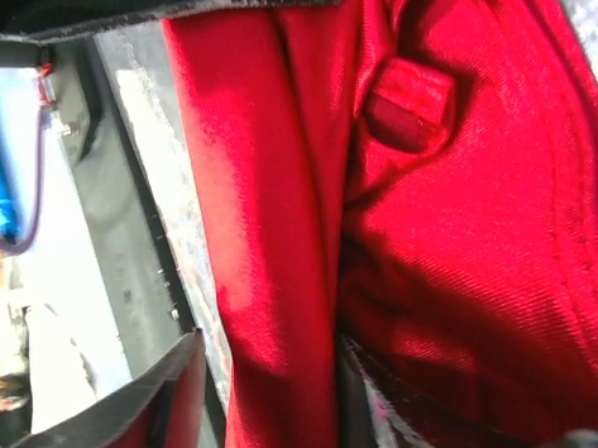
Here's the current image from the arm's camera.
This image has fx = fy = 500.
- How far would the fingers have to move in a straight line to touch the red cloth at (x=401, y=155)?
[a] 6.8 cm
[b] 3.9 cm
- [a]
